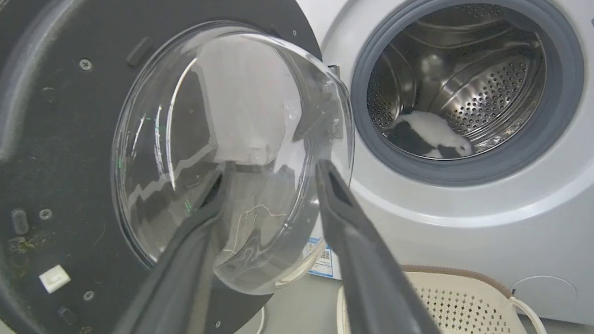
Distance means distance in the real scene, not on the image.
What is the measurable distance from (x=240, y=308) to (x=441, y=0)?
524mm

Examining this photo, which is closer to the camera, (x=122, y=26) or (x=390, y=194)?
(x=122, y=26)

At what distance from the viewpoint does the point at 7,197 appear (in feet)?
0.521

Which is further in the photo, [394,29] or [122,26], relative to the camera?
[394,29]

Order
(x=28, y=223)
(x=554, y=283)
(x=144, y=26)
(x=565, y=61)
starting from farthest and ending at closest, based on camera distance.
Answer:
(x=554, y=283) > (x=565, y=61) > (x=144, y=26) > (x=28, y=223)

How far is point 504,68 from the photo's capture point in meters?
0.677

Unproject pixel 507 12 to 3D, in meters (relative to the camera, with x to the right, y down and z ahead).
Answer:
(0.310, -0.228, 0.398)

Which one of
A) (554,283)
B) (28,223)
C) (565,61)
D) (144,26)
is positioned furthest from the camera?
(554,283)

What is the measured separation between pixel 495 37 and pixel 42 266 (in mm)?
889

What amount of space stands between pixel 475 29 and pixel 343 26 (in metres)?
0.415

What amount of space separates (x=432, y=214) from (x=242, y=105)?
0.467 meters

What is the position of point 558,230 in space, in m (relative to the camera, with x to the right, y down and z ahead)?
(0.448, 0.109, 0.486)

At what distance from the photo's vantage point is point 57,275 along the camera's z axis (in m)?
0.185

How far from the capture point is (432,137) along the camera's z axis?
0.690 m

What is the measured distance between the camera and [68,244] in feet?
0.622

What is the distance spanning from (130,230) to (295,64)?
8.75 inches

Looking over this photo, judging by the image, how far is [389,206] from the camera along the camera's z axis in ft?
1.918

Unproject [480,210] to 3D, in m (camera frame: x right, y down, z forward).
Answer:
(0.341, 0.081, 0.533)

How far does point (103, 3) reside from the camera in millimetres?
184

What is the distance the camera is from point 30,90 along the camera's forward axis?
160 mm

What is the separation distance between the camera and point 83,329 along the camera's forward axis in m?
0.207

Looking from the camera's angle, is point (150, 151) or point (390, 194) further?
point (390, 194)

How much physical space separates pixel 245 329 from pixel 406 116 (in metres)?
0.650
